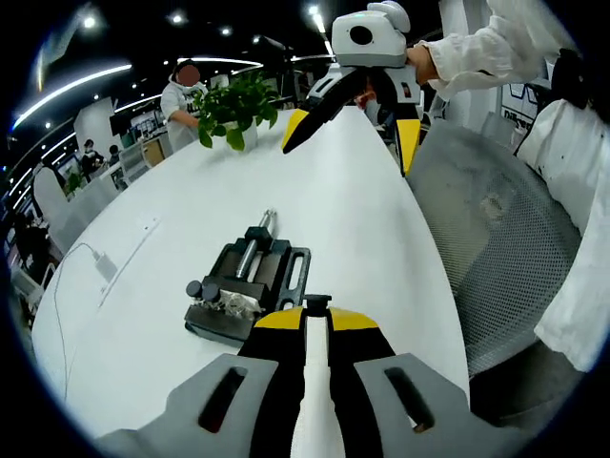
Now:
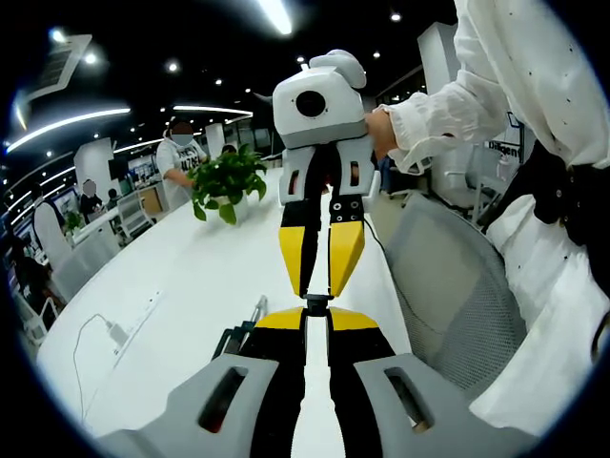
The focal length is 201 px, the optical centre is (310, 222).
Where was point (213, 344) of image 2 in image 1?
[211, 263]
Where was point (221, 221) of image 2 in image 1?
[228, 148]
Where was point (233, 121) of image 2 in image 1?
[240, 72]
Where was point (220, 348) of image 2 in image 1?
[219, 264]
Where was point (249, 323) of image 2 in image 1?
[256, 229]
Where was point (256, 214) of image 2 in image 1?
[264, 145]
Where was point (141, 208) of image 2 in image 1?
[144, 158]
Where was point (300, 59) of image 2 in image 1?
[312, 12]
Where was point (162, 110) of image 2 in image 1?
[165, 63]
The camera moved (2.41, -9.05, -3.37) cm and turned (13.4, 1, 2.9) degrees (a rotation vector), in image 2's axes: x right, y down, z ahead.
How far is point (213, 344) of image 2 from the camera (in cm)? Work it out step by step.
Same point in image 1: (211, 263)
Lens distortion: too large to triangulate
Depth ≈ 28.5 cm
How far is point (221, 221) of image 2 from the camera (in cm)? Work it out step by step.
Same point in image 1: (228, 148)
Lens distortion: too large to triangulate
Depth ≈ 83.8 cm
